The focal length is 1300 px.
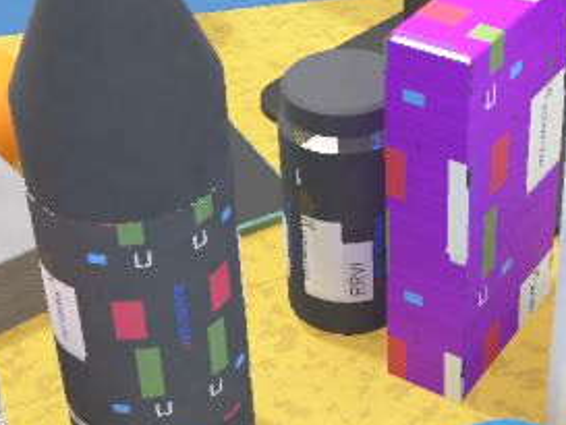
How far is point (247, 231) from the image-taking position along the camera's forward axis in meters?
0.690

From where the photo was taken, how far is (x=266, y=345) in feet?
2.049

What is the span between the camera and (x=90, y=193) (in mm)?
450

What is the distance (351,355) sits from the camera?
61.5cm

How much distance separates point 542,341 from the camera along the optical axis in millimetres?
615

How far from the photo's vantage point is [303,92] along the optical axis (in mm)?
561

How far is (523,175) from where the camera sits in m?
0.562

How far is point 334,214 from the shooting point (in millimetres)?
577
